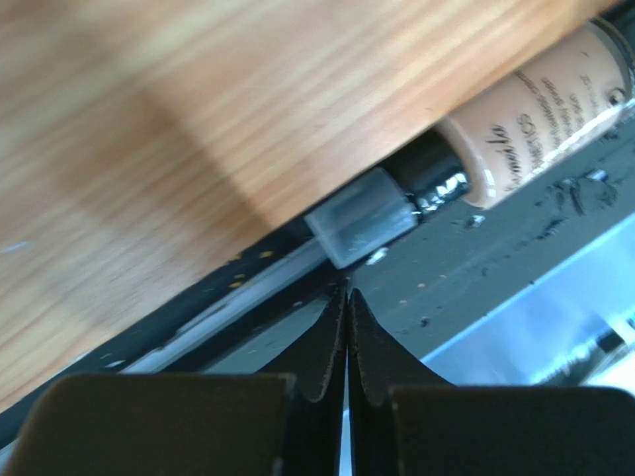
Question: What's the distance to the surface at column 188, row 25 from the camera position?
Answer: It's about 7.1cm away.

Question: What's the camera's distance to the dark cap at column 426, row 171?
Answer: Estimated at 11.7cm.

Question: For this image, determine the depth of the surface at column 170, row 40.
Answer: Close to 7.1cm.

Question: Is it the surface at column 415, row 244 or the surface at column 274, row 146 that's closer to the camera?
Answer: I'd say the surface at column 274, row 146.

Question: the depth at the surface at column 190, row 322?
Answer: Its depth is about 14.1cm.

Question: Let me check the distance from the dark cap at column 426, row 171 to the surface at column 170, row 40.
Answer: About 7.2cm.

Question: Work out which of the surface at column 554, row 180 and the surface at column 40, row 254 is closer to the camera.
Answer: Looks like the surface at column 40, row 254.

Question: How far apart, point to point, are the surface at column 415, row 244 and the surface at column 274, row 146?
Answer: I'd say 7.5cm.

